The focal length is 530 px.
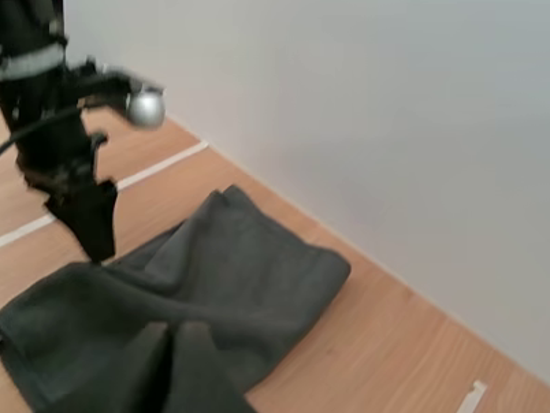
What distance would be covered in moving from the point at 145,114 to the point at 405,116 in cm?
27.4

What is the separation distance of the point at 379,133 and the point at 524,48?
0.535 feet

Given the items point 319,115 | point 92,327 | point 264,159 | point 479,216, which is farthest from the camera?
point 264,159

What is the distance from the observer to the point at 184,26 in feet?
2.23

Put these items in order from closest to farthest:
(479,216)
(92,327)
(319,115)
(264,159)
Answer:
(92,327) → (479,216) → (319,115) → (264,159)

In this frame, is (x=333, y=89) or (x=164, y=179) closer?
(x=333, y=89)

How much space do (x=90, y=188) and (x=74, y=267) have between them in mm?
99

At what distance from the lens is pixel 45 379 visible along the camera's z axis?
1.403 ft

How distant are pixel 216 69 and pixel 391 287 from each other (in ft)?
1.14

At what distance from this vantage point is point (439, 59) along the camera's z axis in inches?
19.61

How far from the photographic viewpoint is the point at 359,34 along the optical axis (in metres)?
0.54

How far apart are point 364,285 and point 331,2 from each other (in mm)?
310

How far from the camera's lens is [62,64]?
1.273 ft

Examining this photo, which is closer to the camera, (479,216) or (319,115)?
(479,216)

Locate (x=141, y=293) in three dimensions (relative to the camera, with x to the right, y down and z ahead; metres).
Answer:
(-0.130, 0.084, 0.507)

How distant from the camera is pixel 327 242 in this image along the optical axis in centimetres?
65.6

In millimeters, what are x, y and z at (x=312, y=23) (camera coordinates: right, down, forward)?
(39, -194, 563)

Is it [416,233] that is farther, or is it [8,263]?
[416,233]

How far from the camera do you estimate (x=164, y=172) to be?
674 millimetres

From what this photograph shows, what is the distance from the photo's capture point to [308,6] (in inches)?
21.93

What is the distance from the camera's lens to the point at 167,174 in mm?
672

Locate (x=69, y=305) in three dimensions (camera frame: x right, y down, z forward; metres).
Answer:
(-0.183, 0.088, 0.460)

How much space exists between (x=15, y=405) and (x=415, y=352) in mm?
384
